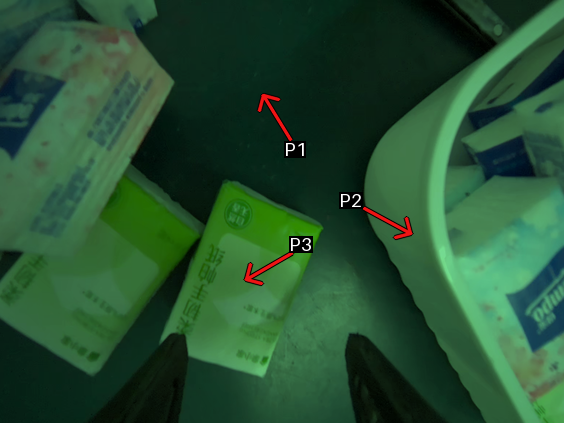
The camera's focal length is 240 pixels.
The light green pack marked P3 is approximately 50mm in width.
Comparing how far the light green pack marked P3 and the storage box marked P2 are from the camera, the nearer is the storage box.
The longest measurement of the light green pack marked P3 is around 74mm.
